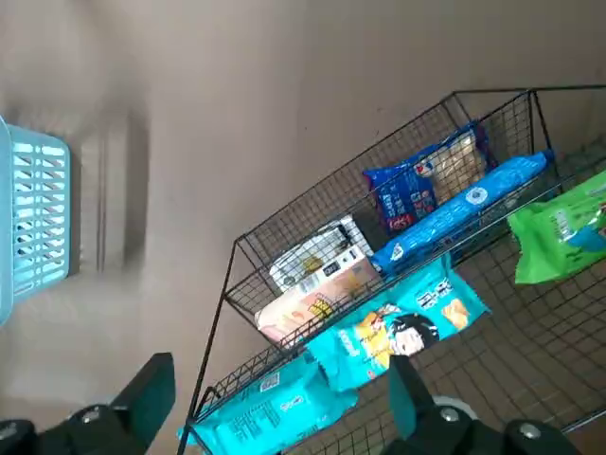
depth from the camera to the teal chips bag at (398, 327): 24.3 centimetres
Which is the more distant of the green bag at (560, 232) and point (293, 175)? point (293, 175)
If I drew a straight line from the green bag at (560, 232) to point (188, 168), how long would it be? 55.2 centimetres
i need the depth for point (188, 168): 63.2 centimetres
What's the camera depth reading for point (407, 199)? 55.7 centimetres
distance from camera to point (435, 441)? 8.4 centimetres
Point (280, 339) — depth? 45.6 centimetres
